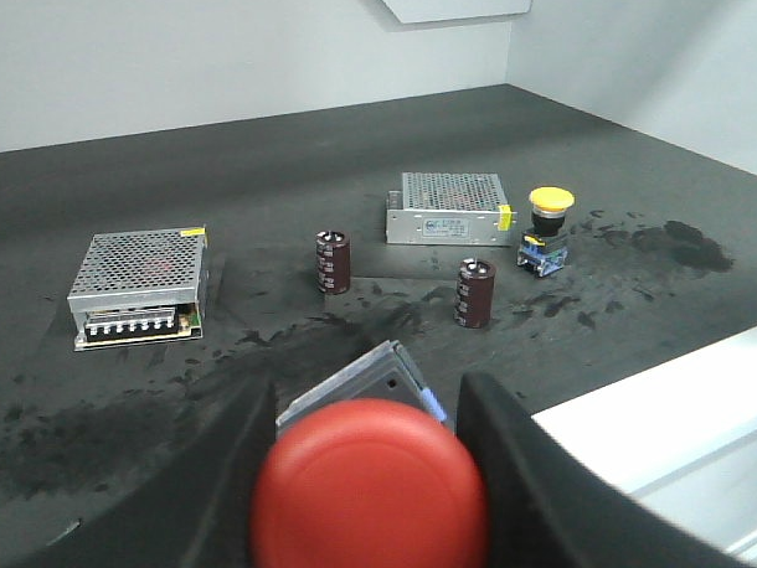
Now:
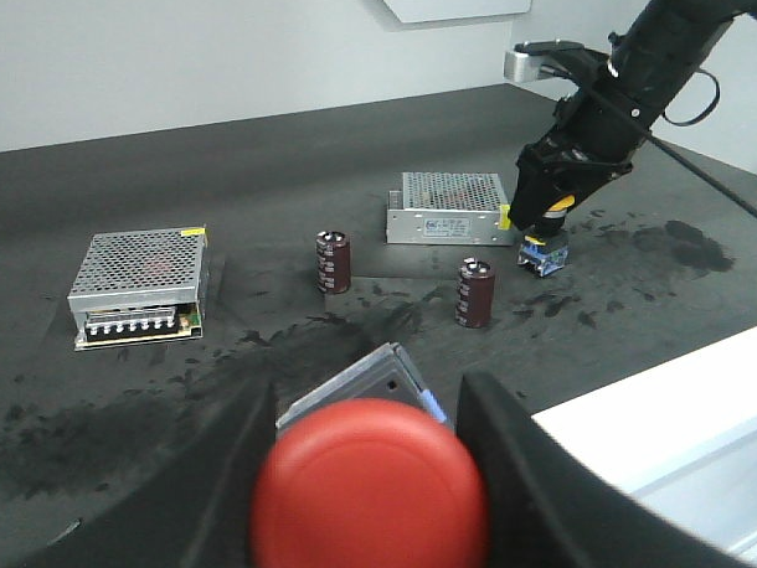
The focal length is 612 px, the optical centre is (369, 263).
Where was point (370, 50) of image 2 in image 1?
[370, 50]
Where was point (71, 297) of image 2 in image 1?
[71, 297]
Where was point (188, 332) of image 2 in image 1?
[187, 333]
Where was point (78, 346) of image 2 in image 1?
[78, 346]
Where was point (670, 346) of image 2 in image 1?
[669, 346]
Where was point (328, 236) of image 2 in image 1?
[327, 236]
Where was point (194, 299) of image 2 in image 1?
[193, 299]
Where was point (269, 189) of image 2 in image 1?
[270, 189]
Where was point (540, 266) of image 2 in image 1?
[539, 266]
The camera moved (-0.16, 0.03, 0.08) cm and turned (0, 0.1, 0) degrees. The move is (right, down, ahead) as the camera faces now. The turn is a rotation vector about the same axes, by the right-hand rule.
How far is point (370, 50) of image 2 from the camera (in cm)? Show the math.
Match in image 1: (370, 50)
Lens distortion: small
Corrected for the turn = (370, 50) rotated by (0, -0.1, 0) degrees = (369, 50)
Parallax in x = 369 − 370 = -1 px, too small to triangulate
Estimated depth ≈ 103.0 cm
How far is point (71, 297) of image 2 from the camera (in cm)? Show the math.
Match in image 1: (71, 297)
Lens distortion: small
Corrected for the turn = (71, 297) rotated by (0, -0.1, 0) degrees = (70, 297)
Parallax in x = 70 − 71 = -1 px, too small to triangulate
Estimated depth ≈ 47.7 cm
